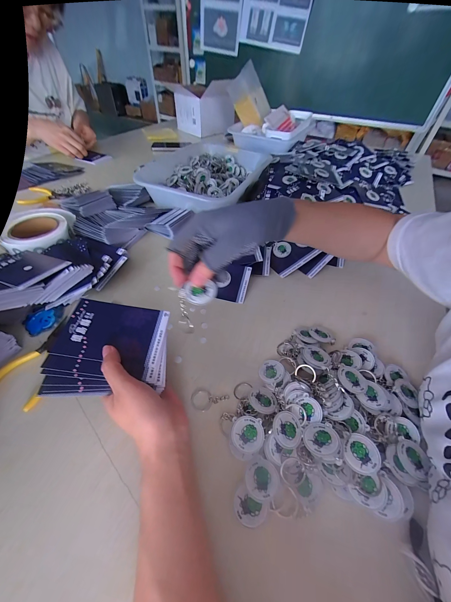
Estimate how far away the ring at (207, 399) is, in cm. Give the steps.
Opposite edges: (194, 390), (228, 399)
Real span across the line of sight: about 4.1 cm
Span in the image = sqrt((228 - 194)^2 + (399 - 390)^2) = 35 px
Focal length: about 220 px
Distance from the camera = focal length * real span / span in the image = 220 * 4.1 / 35 = 25.8 cm
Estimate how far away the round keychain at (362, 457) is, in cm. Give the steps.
Opposite edges: (363, 435), (363, 475)
Real span across the line of sight: about 4.0 cm
Span in the image = 475 - 435 = 40 px
Distance from the camera = focal length * real span / span in the image = 220 * 4.0 / 40 = 22.0 cm
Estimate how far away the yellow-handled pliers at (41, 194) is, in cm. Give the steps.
Opposite edges: (16, 202), (57, 196)
Real span across the line of sight: about 10.7 cm
Span in the image = sqrt((57 - 16)^2 + (202 - 196)^2) = 41 px
Distance from the camera = focal length * real span / span in the image = 220 * 10.7 / 41 = 57.4 cm
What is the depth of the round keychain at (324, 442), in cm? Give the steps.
Opposite edges: (303, 440), (340, 440)
Real span across the line of sight: about 3.8 cm
Span in the image = 340 - 303 = 37 px
Distance from the camera = focal length * real span / span in the image = 220 * 3.8 / 37 = 22.6 cm
